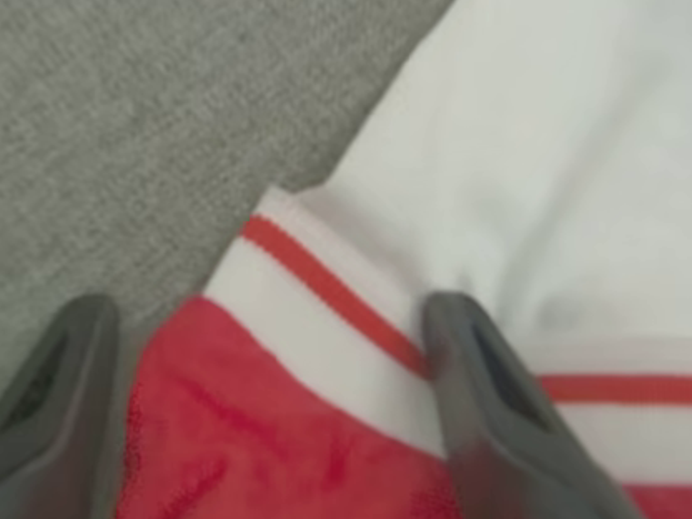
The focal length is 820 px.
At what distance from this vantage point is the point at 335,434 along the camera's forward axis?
0.087 meters

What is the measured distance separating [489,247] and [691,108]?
0.031m

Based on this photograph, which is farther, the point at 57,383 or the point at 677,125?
the point at 677,125

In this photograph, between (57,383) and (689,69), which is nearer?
(57,383)

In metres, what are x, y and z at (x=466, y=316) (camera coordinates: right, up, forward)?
(0.013, -0.007, 0.090)

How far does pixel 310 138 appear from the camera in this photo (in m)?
0.099

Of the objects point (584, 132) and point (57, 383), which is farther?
point (584, 132)

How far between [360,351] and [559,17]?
0.050 meters

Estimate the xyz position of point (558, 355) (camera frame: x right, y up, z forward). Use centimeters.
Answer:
(2.4, -1.1, 9.4)

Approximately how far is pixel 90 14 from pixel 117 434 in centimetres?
5.3

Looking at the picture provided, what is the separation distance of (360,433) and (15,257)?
44 millimetres

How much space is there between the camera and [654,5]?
10.6 centimetres

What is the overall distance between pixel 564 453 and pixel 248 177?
47 mm

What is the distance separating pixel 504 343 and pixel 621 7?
0.047 meters

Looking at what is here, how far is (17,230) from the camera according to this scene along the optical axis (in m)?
0.093

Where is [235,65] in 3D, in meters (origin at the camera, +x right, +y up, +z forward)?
(-0.014, 0.024, 0.101)

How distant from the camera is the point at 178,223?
9.4 centimetres

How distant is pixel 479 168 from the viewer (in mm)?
99

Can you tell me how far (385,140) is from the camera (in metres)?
0.099

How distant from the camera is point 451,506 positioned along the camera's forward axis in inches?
3.35

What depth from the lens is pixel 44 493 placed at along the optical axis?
73mm
